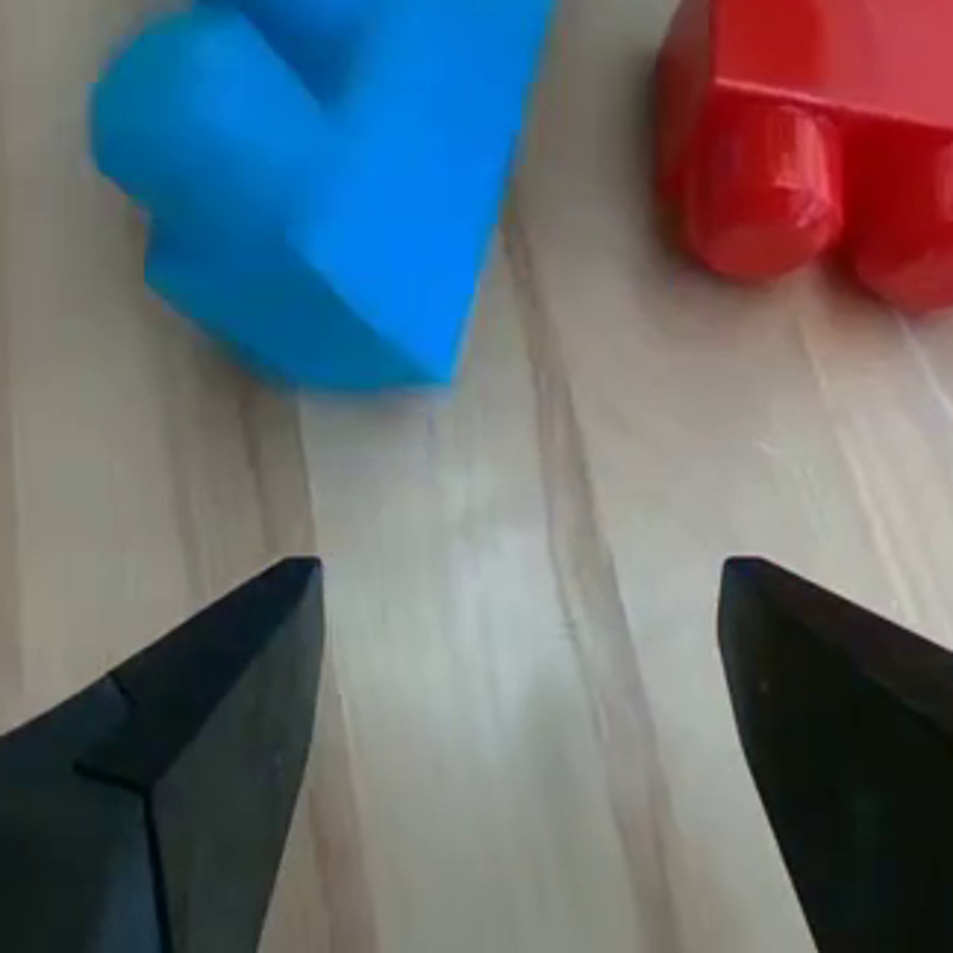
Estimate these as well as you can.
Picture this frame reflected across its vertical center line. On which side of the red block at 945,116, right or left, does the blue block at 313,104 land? right
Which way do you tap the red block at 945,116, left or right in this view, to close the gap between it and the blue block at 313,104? left
